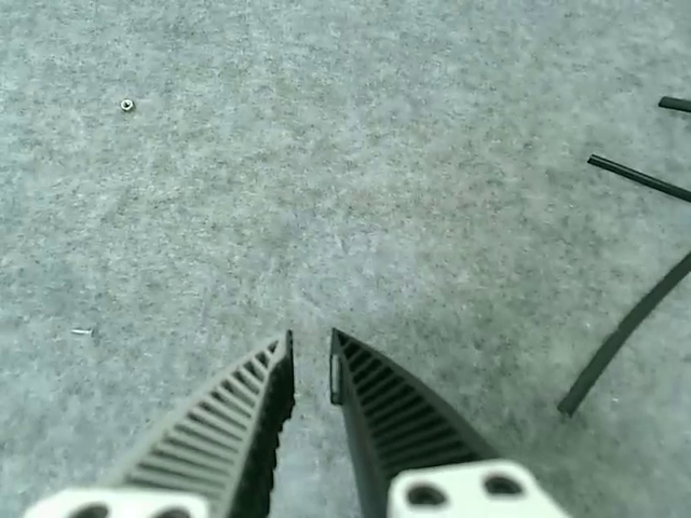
(1) Does the tiny nut at 126,105 sit beyond the 11 centimetres mark from the camera?
Solution: Yep
(2) Depth-wise, which is further back, the surface at 117,98 or the surface at 436,462?
Solution: surface at 117,98
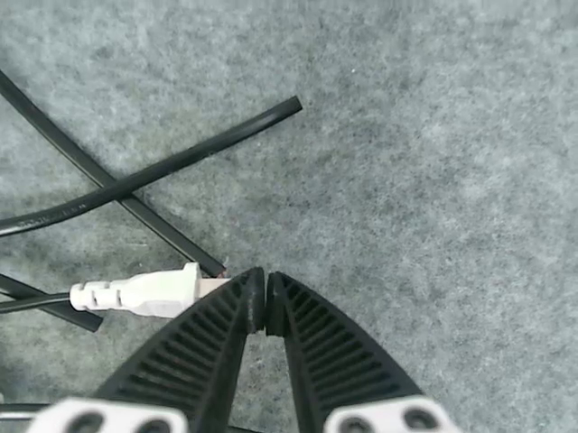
(3) Does the white plug at 135,293 sit beyond the 7 centimetres mark from the camera?
Solution: Yep
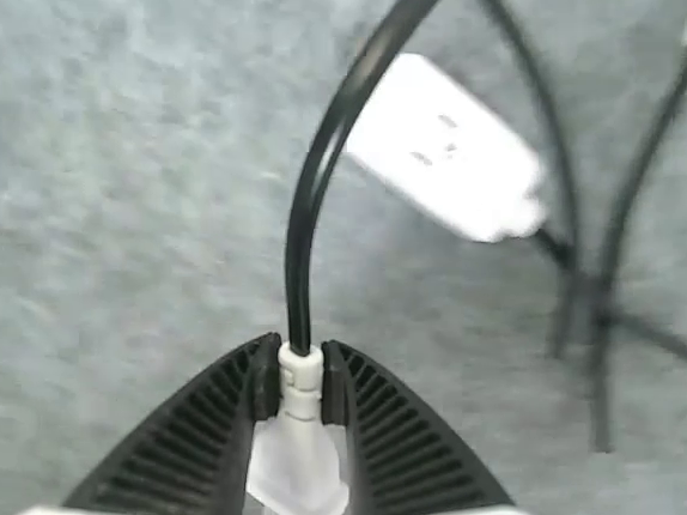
(4) Does the white outlet socket at 448,147 sit beyond the 20 centimetres mark from the camera?
Solution: Nope
